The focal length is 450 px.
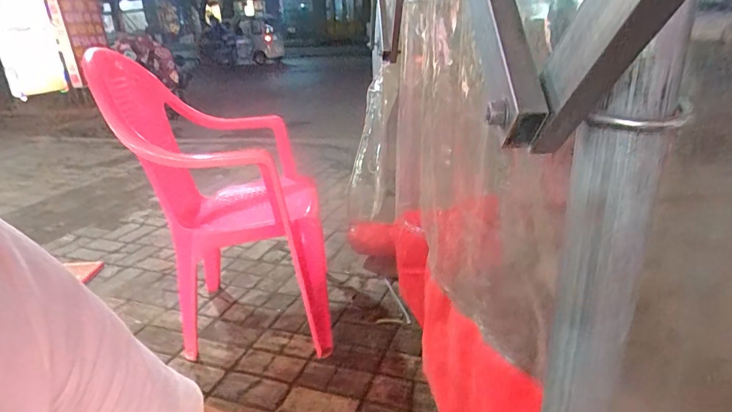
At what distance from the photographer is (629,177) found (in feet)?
1.01

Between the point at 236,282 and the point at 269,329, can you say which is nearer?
the point at 269,329

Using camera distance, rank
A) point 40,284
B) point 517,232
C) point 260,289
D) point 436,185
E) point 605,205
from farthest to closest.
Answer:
point 260,289 → point 436,185 → point 517,232 → point 605,205 → point 40,284

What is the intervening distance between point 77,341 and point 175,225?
41.07 inches

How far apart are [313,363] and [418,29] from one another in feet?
3.05

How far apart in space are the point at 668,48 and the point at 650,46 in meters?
0.02

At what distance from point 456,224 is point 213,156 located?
59.5cm

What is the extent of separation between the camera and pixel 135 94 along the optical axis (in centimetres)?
133.0

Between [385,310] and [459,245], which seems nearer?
[459,245]

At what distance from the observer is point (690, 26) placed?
0.899 ft

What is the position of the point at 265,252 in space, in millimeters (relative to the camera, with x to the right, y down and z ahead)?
(-440, 204, 1970)

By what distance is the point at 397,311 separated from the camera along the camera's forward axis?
4.865ft

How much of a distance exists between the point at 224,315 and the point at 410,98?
948mm

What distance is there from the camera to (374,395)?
1.18 meters

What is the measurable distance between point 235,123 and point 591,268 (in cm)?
139.2

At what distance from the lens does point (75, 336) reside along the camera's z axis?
0.821 feet

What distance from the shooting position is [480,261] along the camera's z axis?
0.74m

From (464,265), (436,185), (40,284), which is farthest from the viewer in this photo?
(436,185)

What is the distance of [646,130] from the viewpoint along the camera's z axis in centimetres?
28.4

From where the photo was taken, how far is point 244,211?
142.5 centimetres

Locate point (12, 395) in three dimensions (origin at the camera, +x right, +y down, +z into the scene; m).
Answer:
(-0.162, 0.087, 0.207)

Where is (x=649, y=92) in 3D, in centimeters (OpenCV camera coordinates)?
(18.2, -7.2, 28.9)

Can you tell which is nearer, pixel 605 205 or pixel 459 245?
pixel 605 205
